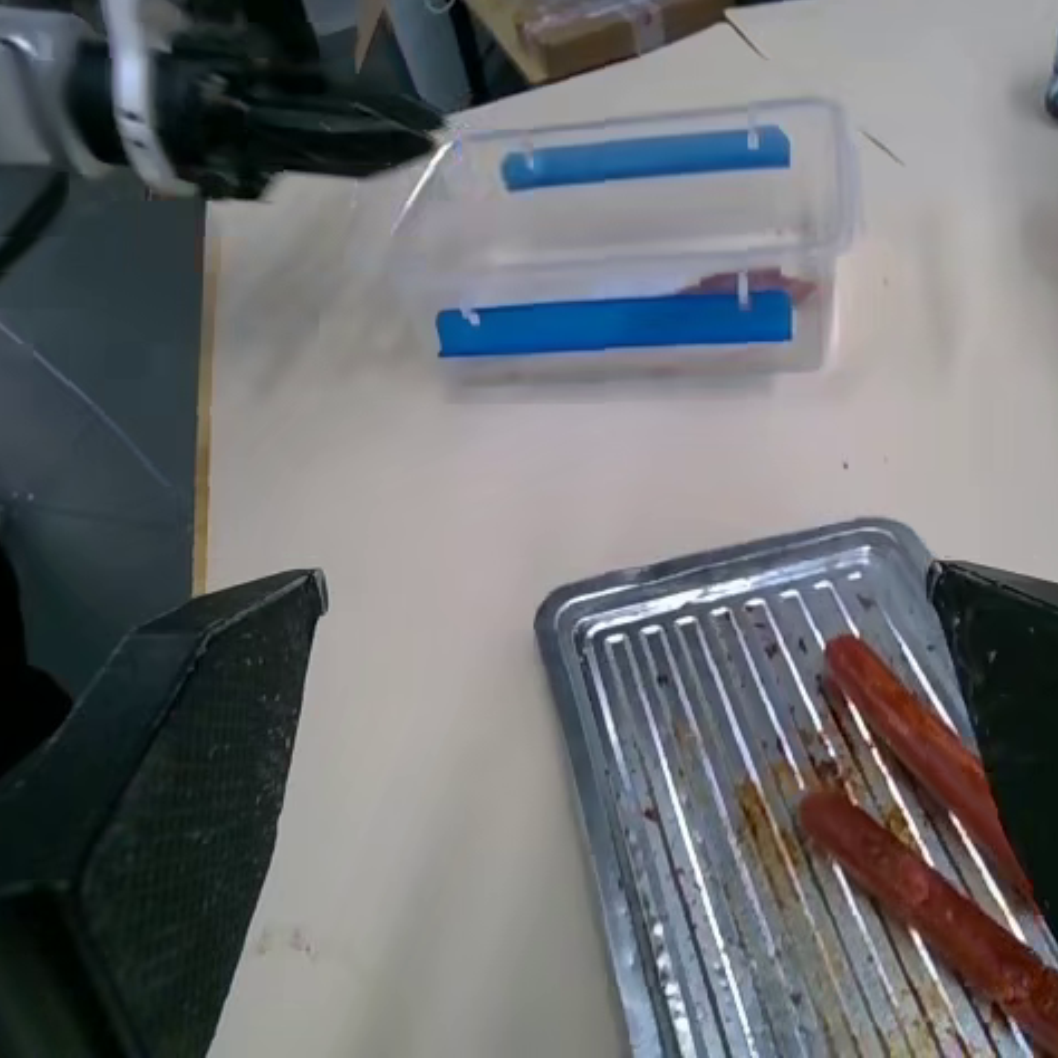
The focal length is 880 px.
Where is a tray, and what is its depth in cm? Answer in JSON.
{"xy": [681, 661], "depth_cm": 28.8}
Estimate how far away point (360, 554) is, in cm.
35.1
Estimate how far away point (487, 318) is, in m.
0.359
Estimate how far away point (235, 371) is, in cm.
45.2
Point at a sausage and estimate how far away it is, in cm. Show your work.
Pixel: (994, 963)
Opposite edges: (936, 952), (974, 906)
Span in pixels = √((974 − 936)² + (952 − 906)²) = 60 px
Physical span ≈ 1.5 cm
Distance from the camera = focal length × physical span ÷ span in pixels = 880 × 1.5 ÷ 60 = 22.0 cm
